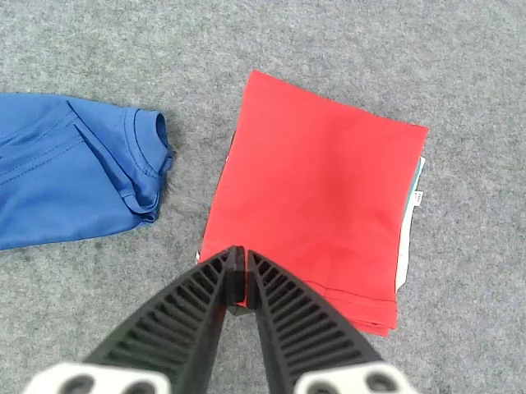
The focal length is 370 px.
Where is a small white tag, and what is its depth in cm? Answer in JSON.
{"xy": [418, 198], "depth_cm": 34.6}
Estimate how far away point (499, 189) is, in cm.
40.8
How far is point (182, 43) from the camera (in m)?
0.345
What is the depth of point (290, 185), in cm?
27.8
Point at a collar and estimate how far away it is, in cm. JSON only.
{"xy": [152, 135], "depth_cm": 29.2}
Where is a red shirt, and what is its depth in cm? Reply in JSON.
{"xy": [320, 189], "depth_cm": 28.4}
